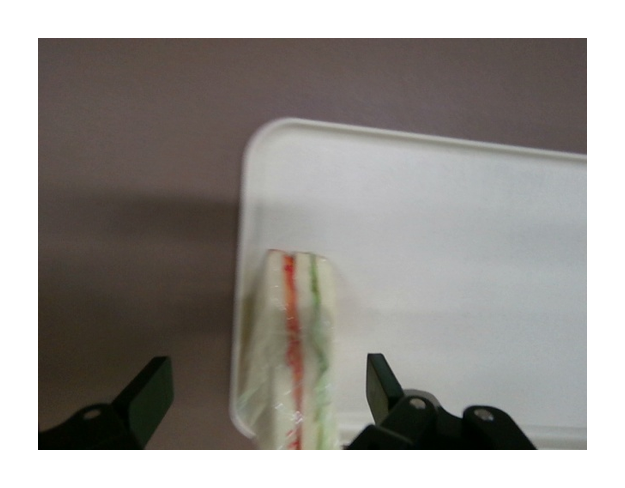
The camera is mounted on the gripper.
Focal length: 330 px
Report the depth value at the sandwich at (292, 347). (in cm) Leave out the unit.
22.8
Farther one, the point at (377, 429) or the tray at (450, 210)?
tray at (450, 210)
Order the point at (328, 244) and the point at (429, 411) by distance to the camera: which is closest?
point at (429, 411)
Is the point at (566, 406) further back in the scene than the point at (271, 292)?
yes
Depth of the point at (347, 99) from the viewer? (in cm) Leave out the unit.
24.9
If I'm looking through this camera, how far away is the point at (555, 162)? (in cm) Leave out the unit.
26.9
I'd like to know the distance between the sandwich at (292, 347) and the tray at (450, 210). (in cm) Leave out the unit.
16.6
